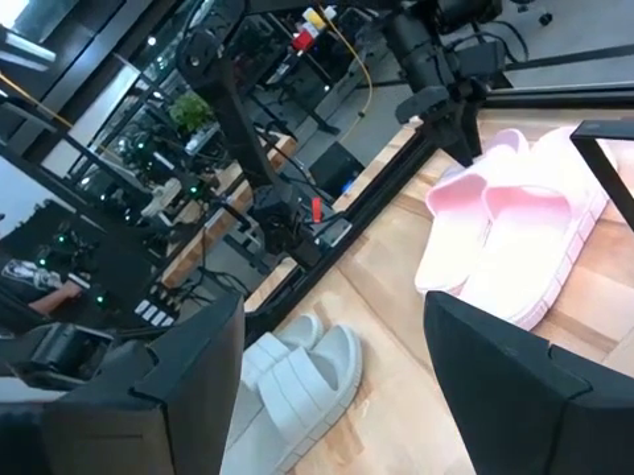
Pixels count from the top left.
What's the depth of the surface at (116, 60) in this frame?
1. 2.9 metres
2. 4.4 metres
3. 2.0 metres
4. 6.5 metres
2. 4.4 metres
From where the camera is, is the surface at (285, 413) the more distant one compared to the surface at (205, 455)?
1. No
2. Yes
2. Yes
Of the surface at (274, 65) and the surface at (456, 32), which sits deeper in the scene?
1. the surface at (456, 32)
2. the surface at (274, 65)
2. the surface at (274, 65)
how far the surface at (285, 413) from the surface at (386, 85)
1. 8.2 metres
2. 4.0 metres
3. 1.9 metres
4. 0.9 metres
2. 4.0 metres
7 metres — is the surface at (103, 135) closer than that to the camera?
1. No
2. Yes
2. Yes
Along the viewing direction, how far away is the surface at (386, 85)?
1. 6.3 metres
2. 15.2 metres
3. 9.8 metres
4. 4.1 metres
4. 4.1 metres
